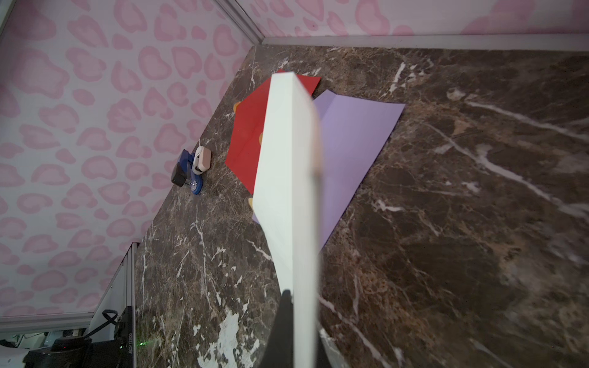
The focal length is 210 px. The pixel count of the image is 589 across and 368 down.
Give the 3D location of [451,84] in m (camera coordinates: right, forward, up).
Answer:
(0.166, 0.214, 0.097)

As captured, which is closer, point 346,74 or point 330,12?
point 346,74

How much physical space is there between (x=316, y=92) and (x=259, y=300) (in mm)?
308

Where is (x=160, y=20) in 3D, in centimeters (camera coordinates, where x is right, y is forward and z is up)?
(-31.7, 49.3, 36.9)

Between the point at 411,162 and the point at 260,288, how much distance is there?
23.9 cm

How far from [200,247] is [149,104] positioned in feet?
1.32

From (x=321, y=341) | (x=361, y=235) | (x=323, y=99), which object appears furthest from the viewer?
(x=323, y=99)

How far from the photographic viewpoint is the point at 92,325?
67.9cm

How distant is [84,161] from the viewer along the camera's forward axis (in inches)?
21.11

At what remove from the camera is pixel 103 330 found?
55.3cm

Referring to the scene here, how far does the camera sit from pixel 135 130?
0.56m

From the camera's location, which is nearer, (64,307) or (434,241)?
(434,241)

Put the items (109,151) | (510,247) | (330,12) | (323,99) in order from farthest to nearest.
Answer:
(109,151), (330,12), (323,99), (510,247)

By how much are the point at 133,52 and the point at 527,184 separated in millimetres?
719

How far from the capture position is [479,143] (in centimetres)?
18.3

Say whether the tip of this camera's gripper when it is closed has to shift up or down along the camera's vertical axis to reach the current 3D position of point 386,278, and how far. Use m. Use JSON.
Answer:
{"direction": "down", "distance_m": 0.032}

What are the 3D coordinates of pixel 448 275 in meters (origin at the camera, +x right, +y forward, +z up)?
(0.128, 0.168, -0.069)

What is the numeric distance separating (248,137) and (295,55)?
0.18 m

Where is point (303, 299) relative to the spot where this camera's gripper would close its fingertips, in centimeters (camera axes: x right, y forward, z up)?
(0.4, -1.1, 0.7)

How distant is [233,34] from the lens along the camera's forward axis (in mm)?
580

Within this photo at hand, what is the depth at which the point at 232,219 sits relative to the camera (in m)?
0.38

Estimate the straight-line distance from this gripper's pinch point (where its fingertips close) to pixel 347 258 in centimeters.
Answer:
14.4

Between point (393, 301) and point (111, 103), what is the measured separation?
69.8 cm

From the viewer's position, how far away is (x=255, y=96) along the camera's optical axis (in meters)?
0.42

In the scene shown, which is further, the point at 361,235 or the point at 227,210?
the point at 227,210

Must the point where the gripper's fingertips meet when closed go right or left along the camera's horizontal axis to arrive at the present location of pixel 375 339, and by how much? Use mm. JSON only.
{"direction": "right", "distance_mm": 74}

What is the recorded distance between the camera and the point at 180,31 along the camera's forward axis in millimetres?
521
